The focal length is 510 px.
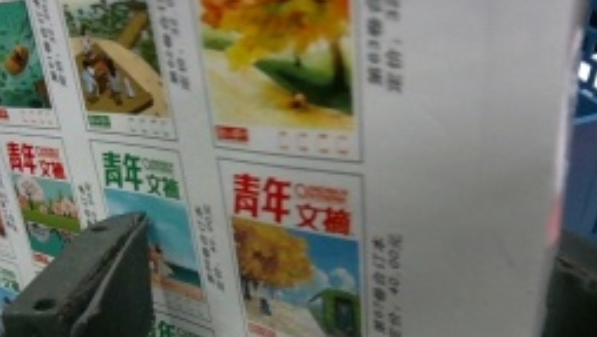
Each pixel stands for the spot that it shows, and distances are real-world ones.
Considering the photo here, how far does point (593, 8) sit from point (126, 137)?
0.361 m

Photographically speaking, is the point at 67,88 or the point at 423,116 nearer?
the point at 423,116

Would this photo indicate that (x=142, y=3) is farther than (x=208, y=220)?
No

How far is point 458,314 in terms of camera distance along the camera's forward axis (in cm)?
7.5

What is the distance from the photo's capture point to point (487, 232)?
0.228 feet

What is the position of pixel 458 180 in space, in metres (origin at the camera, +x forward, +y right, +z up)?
(0.069, 0.021, -0.002)

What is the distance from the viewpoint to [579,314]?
0.253 ft

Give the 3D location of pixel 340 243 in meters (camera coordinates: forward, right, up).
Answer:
(0.089, 0.007, -0.013)

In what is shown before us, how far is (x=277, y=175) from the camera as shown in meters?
0.102

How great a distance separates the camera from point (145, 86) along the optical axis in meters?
0.090

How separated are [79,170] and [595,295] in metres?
0.101

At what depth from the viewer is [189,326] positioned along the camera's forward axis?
0.353 feet

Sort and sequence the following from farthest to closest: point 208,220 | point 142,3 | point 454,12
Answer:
point 208,220
point 142,3
point 454,12

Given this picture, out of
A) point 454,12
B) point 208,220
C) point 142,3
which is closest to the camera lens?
point 454,12

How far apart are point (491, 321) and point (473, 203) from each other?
0.71 inches

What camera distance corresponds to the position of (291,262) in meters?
0.106

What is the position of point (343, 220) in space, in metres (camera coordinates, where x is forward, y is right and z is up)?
(0.086, 0.007, -0.009)

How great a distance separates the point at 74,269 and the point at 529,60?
0.245 ft

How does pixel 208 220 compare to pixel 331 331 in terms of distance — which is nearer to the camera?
pixel 331 331

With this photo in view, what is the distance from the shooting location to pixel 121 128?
96 mm

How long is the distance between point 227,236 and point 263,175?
0.060 ft

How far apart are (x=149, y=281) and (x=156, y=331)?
2.5 cm

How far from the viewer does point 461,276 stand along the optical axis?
7.3 centimetres
